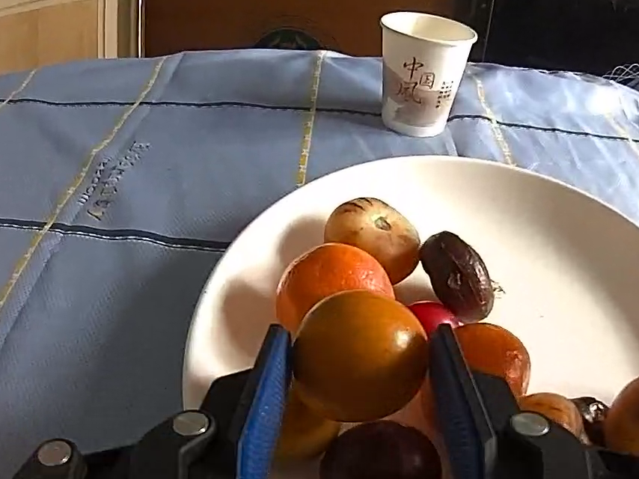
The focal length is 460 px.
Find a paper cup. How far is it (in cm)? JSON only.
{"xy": [426, 84], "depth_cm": 32.3}
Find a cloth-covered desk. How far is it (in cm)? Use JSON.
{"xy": [65, 196], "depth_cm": 26.2}
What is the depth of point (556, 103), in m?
0.430
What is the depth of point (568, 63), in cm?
106.7
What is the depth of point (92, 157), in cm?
29.6
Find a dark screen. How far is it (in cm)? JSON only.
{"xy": [613, 16], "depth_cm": 98.7}
